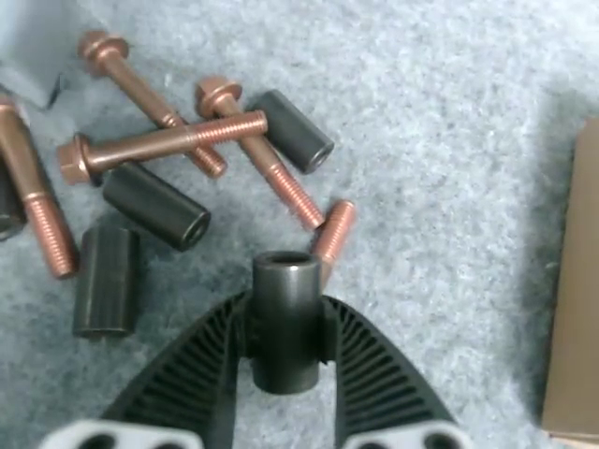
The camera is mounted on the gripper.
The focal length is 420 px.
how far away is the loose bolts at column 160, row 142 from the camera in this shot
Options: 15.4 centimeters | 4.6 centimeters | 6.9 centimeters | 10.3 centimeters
15.4 centimeters

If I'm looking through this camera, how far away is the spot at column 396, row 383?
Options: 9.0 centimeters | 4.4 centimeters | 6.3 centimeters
9.0 centimeters

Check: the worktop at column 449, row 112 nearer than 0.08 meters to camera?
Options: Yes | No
No

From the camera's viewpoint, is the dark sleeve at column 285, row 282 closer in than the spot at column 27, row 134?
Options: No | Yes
Yes

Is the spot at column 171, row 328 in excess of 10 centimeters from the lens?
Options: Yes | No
Yes

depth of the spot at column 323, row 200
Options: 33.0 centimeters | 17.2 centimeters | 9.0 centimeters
17.2 centimeters

